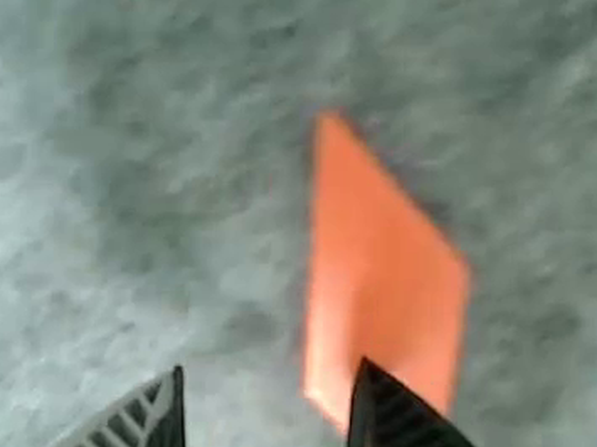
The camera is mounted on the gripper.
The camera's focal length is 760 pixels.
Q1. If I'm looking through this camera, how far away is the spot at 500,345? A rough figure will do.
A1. 13cm

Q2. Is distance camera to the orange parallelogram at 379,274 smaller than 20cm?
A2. yes

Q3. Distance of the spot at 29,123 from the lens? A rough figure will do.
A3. 12cm

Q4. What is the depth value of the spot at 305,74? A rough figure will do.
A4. 12cm

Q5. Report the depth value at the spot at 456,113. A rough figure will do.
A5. 12cm

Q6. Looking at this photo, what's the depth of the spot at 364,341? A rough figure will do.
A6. 13cm

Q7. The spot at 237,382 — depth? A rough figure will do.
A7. 13cm

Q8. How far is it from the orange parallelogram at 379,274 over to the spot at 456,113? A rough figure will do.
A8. 3cm

